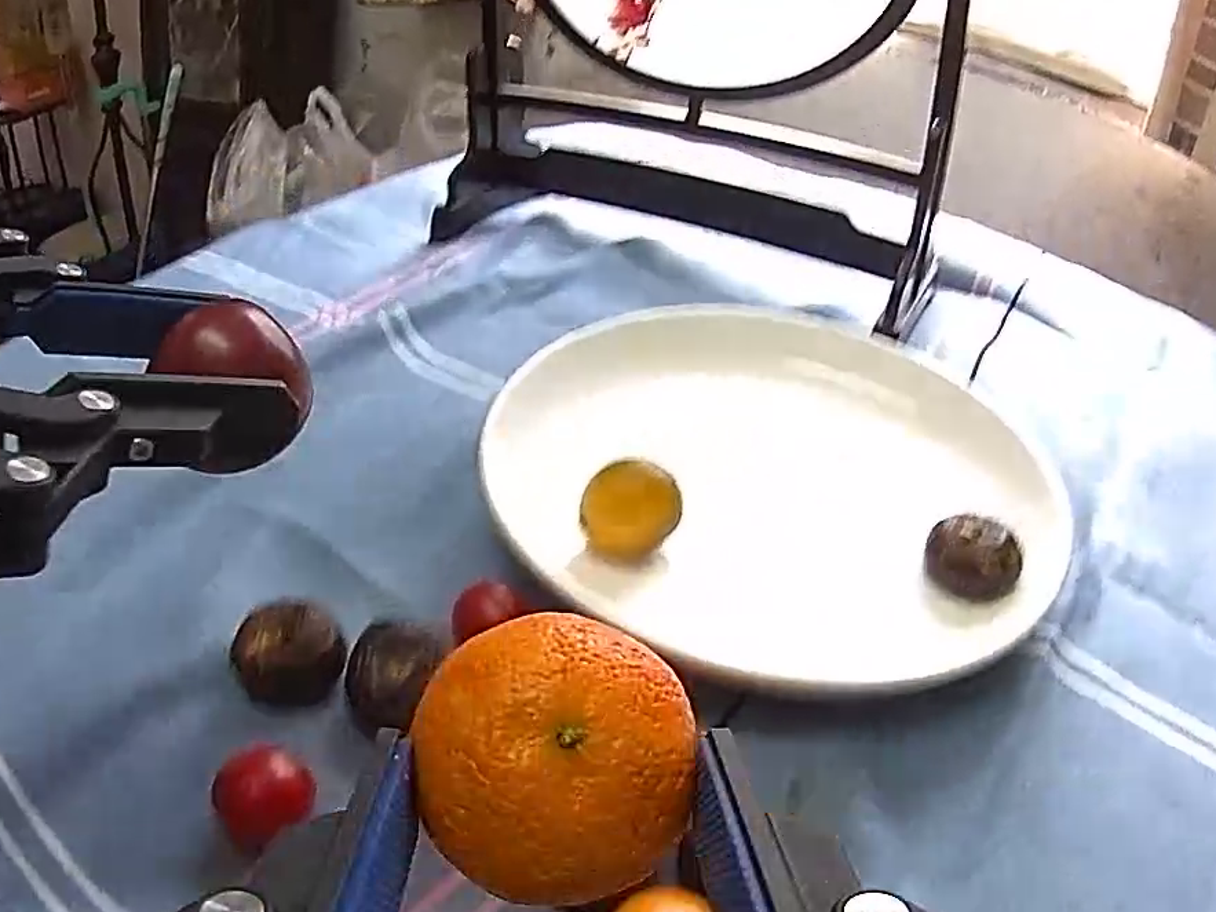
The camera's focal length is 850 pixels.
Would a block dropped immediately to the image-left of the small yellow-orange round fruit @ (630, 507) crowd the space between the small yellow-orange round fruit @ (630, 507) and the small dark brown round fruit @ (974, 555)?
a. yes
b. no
b
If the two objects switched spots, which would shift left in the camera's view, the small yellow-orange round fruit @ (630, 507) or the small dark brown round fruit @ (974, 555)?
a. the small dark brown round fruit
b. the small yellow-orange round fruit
a
